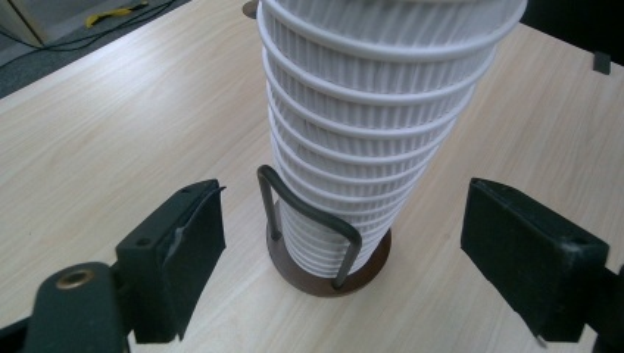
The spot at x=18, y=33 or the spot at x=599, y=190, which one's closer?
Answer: The spot at x=599, y=190
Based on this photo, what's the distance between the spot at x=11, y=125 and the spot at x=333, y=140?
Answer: About 37.8 cm
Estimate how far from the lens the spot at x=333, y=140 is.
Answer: About 11.0 cm
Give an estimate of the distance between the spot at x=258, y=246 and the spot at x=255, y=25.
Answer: About 31.2 cm
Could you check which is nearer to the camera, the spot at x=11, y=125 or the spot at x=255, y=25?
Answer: The spot at x=11, y=125
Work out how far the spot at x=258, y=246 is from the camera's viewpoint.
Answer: About 27.6 cm
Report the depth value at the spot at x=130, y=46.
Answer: About 39.6 cm
